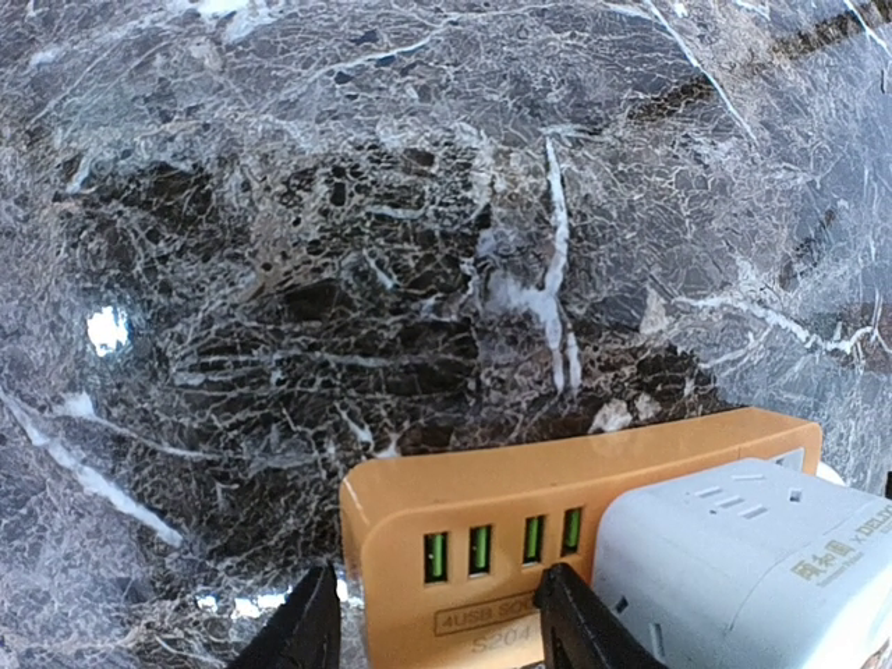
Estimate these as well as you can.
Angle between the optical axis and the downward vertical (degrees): 18
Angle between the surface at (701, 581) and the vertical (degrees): 2
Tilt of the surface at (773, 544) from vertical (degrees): 1
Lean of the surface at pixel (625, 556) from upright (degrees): 1
